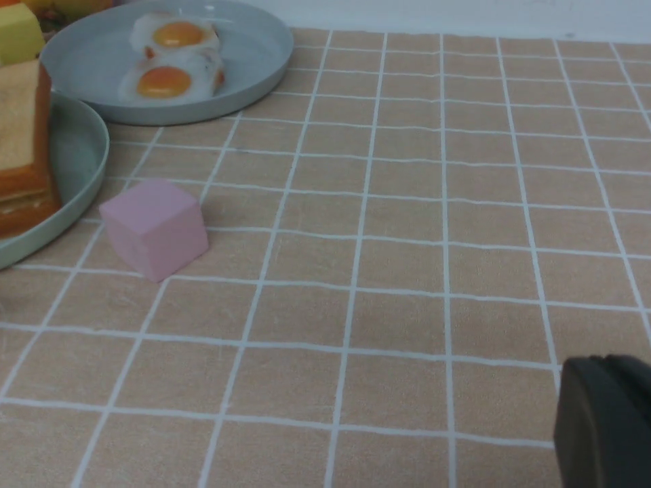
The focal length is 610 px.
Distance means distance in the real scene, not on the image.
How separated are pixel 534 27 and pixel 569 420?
1.671 ft

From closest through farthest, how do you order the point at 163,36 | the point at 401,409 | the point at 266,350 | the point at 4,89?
the point at 401,409 < the point at 266,350 < the point at 4,89 < the point at 163,36

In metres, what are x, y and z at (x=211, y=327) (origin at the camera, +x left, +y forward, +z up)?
(0.055, 0.297, -0.040)

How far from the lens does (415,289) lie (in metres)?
0.311

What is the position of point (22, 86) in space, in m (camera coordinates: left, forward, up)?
(0.176, 0.371, 0.092)

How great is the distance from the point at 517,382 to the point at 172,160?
0.254 meters

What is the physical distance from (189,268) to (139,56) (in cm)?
24.7

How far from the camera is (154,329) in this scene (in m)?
0.297

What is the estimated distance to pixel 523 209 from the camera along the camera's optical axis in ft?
1.173

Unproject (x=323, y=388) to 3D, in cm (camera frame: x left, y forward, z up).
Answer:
(0.1, 26.8, -6.3)

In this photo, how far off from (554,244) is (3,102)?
319mm

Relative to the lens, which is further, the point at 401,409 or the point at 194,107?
the point at 194,107

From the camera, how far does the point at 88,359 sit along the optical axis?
0.936 feet

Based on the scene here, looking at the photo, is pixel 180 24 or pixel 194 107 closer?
pixel 194 107

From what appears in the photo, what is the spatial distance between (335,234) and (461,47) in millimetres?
266

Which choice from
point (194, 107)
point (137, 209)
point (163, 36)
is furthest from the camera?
point (163, 36)

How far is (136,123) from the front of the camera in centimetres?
43.0

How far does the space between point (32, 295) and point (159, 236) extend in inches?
2.81

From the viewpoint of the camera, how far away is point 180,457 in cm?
24.7

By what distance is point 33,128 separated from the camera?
1.120 feet

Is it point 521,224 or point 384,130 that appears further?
point 384,130

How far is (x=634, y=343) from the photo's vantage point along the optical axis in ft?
0.923

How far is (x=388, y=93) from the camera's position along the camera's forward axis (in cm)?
46.5
